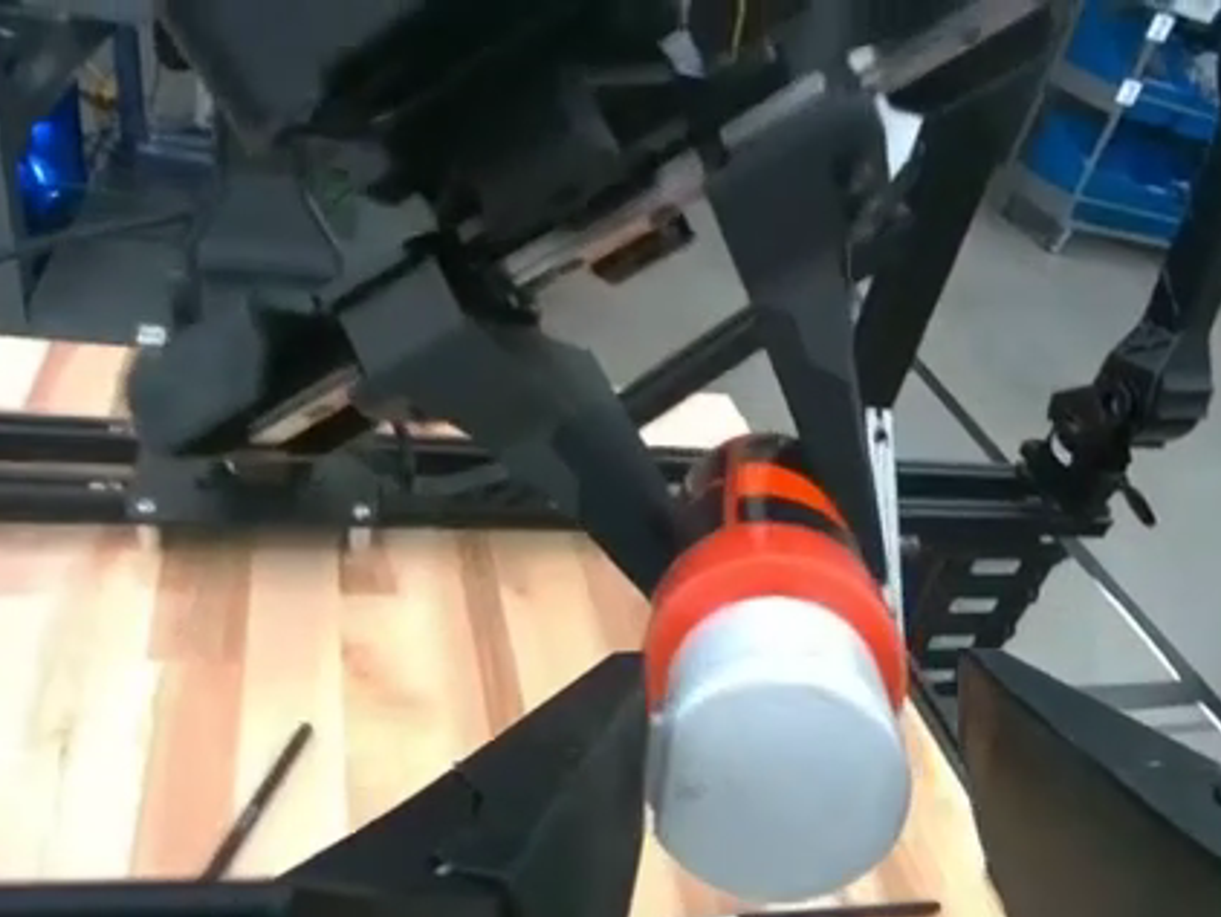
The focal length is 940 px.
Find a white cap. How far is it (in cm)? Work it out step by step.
Pixel: (779, 776)
Edges: (779, 600), (779, 901)
Apparent size = 901 - 600 = 301 px
Actual size ≈ 3.3 cm
Depth = focal length × actual size / apparent size = 940 × 3.3 / 301 = 10.3 cm
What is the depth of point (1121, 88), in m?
3.77
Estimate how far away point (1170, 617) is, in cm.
217.8
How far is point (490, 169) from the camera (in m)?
0.15
